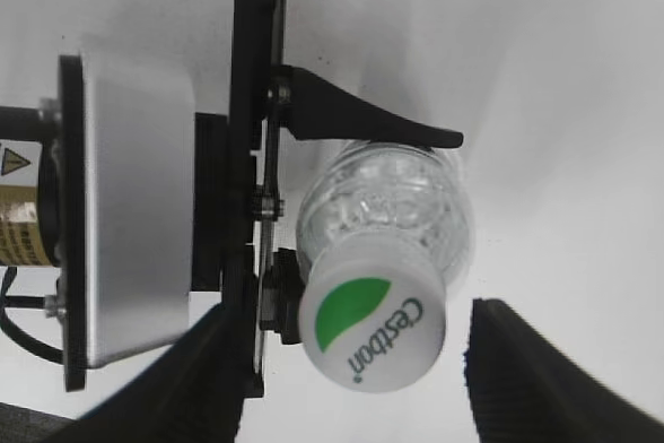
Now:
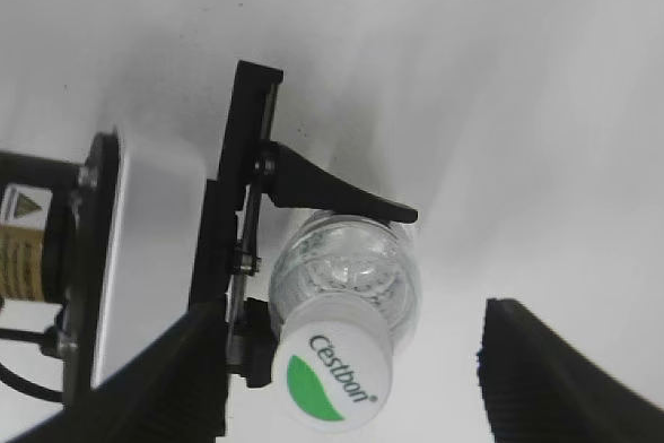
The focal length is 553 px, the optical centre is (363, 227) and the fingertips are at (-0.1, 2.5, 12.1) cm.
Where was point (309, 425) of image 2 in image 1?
[349, 386]
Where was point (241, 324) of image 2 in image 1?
[271, 276]
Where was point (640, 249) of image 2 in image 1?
out of view
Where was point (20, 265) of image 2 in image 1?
[16, 227]
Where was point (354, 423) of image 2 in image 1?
[401, 382]
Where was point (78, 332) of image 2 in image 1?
[65, 296]
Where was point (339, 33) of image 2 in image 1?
out of view
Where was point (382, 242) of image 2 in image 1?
[425, 171]
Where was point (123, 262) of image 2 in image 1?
[105, 212]
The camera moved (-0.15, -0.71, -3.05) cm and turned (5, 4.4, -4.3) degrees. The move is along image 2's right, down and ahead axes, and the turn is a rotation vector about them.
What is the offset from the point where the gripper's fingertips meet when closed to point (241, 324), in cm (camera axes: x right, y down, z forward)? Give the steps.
Same point in image 1: (271, 276)
Lens distortion: small
With the camera's turn undone = (271, 276) rotated by (-5, -4.4, 4.3) degrees = (220, 317)
Shift in x = 220 - 241 = -21 px
Pixels from centre = 220 - 363 = -143 px
Depth = (focal length · move right - pixels from centre · move ahead) / shift = (553 · (-0.15) - (-143) · (-3.05)) / (-21) = (-82.95 - 436.15) / (-21) = -519.1 / (-21) = 24.7 cm
Right of the camera = (x - centre x) · depth / focal length = (241 - 363) · 24.7 / 553 = -5.4 cm
Down from the camera = (y - centre y) · depth / focal length = (324 - 227) · 24.7 / 553 = 4.3 cm
From the fingertips = (right, down, depth) - fingertips = (-5.4, 4.3, 24.7) - (-0.1, 2.5, 12.1) = (-5.3, 1.8, 12.6) cm
Between the fingers? no
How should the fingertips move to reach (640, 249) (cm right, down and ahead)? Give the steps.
Same point in image 1: out of view, so can't triangulate
Depth ≈ 30.3 cm
Right of the camera = (x - centre x) · depth / focal length = (640 - 363) · 30.3 / 553 = 15.2 cm
Down from the camera = (y - centre y) · depth / focal length = (249 - 227) · 30.3 / 553 = 1.2 cm
From the fingertips = (right, down, depth) - fingertips = (15.2, 1.2, 30.3) - (-0.1, 2.5, 12.1) = (15.3, -1.3, 18.2) cm
Between the fingers? no
